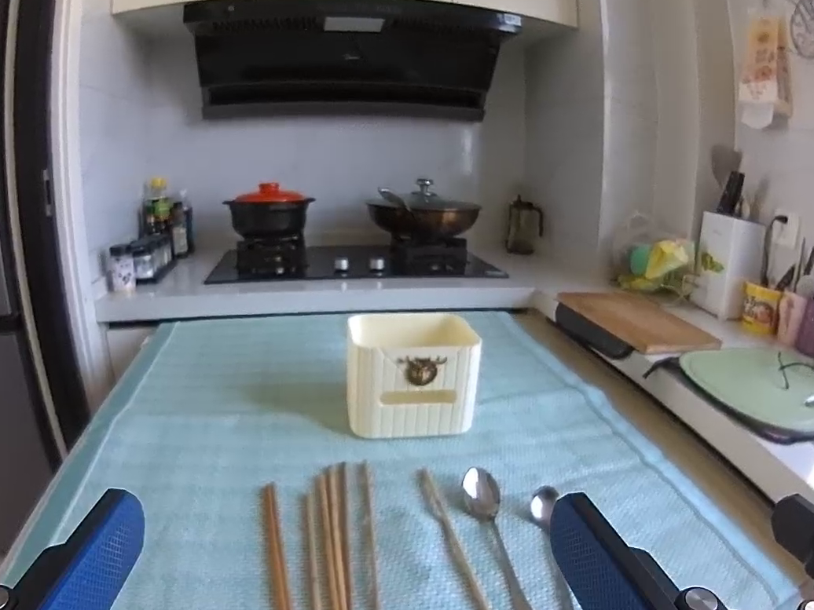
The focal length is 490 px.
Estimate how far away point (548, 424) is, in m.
0.642
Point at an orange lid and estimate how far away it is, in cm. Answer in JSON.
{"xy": [267, 193], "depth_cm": 122.6}
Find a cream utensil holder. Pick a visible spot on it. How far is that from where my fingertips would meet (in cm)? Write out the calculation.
Where the fingertips would meet: at (343, 483), depth ≈ 13.1 cm
Cream utensil holder: at (411, 363), depth ≈ 57.4 cm
Ahead = object depth - fingertip depth = 57.4 - 13.1 = 44.3 cm
Right of the fingertips ≈ 8.0 cm
Down from the fingertips ≈ -2.7 cm
Total distance = sqrt(ahead^2 + right^2 + down^2) = sqrt(44.3^2 + 8.0^2 + (-2.7)^2) = 45.1 cm
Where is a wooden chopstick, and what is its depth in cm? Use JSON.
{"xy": [424, 476], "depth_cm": 53.6}
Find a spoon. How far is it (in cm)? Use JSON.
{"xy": [481, 491], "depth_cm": 48.5}
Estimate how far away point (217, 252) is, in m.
1.465
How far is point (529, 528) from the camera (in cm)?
45.1
